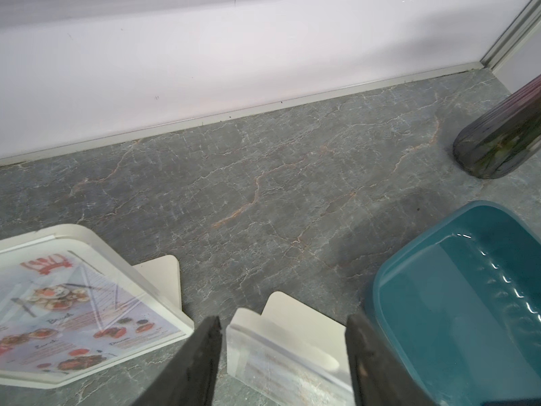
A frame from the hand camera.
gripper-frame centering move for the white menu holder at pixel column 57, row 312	16.8 centimetres left / 6.1 centimetres down.
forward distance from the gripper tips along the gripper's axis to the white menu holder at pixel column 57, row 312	5.6 centimetres.
